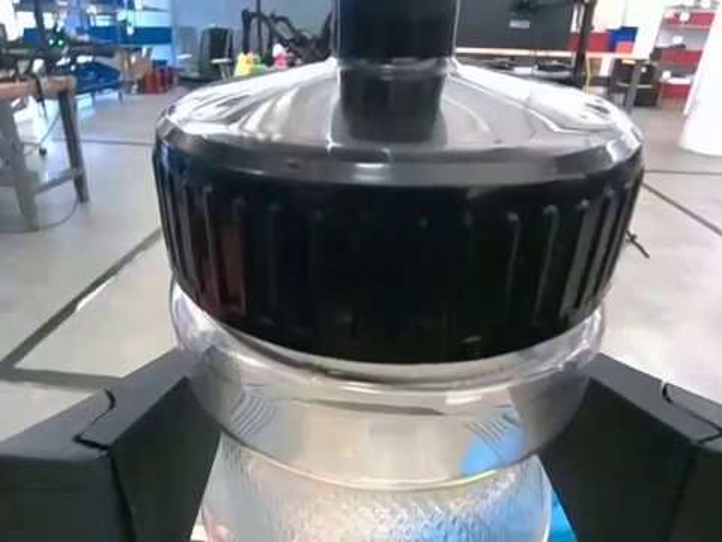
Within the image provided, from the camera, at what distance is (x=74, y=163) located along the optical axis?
329.0 centimetres

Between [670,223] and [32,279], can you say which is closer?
[32,279]

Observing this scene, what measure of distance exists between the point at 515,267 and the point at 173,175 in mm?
46

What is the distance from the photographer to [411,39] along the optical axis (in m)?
0.067

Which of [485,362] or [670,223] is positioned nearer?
[485,362]

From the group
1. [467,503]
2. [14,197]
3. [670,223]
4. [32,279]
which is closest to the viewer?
[467,503]

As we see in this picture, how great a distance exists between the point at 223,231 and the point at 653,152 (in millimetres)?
6231

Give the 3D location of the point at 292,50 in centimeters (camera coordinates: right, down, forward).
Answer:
(-39.9, -127.7, 279.8)

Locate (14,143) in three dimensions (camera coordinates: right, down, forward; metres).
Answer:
(-2.048, -0.751, 2.750)

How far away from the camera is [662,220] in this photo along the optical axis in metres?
3.624

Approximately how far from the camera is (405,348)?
63 millimetres

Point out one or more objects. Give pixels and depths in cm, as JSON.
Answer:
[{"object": "black ribbed cap", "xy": [399, 226], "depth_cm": 5.7}]

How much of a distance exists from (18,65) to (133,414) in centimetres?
376.1

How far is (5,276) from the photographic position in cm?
237.2

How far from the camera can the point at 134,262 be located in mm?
2579

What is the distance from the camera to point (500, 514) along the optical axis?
0.085 meters

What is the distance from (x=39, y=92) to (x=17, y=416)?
2140 millimetres

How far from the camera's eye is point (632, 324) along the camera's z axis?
2.362 m
